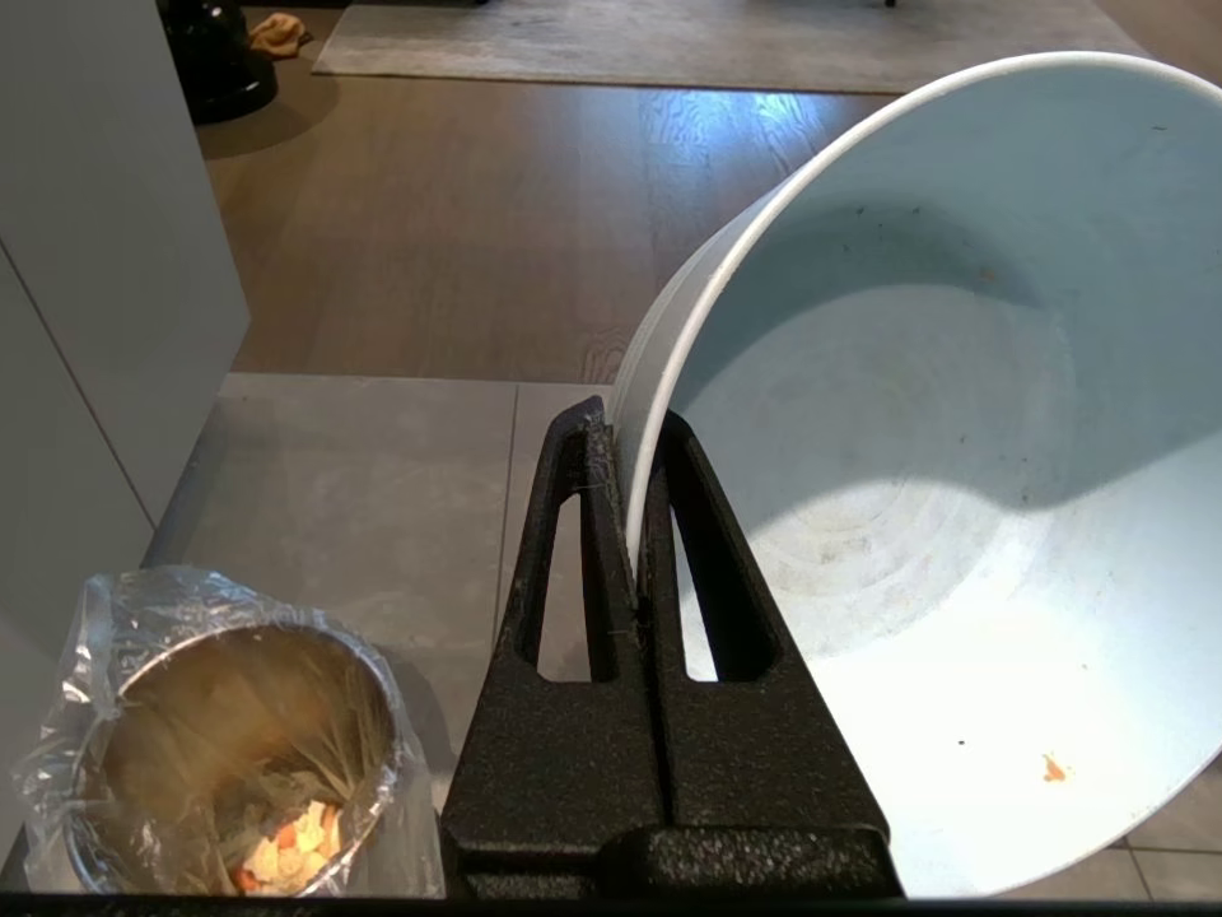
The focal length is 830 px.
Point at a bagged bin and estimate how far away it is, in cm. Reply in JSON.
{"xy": [225, 743], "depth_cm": 63.5}
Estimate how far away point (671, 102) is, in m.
1.758
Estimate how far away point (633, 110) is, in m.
1.725
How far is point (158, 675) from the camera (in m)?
0.553
